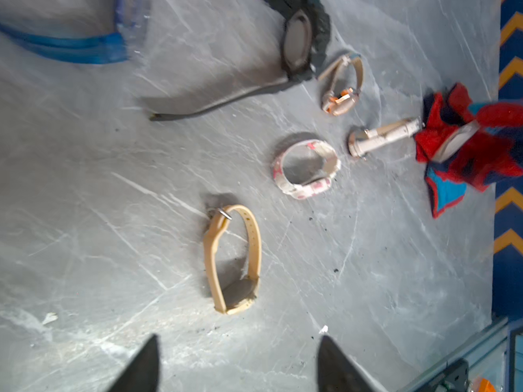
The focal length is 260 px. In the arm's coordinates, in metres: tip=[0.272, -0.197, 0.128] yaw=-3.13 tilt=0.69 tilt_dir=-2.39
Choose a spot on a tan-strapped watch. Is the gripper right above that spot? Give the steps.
Tan-strapped watch: pixel (234, 259)
Going straight down, the gripper lands at: (160, 271)
Offset right in the picture ≈ 0.062 m
Offset up in the picture ≈ 0.001 m
Picture right, in the arm's axes = (cos(yaw), sin(yaw)) = (cos(-3.13), sin(-3.13)) = (-1.000, -0.012)
Picture up, in the arm's axes = (-sin(yaw), cos(yaw)) = (0.012, -1.000)
Move = offset right × picture right + offset up × picture up = 0.062 × (-1.000, -0.012) + 0.001 × (0.012, -1.000) = (-0.062, -0.002) m
Goal = tip + move = (0.272, -0.197) + (-0.062, -0.002) = (0.210, -0.199) m
Distance to move = √((-0.062)² + (-0.002)²) = 0.062 m
Lined up (within 0.02 m)? 0.062 ≥ 0.02, so no
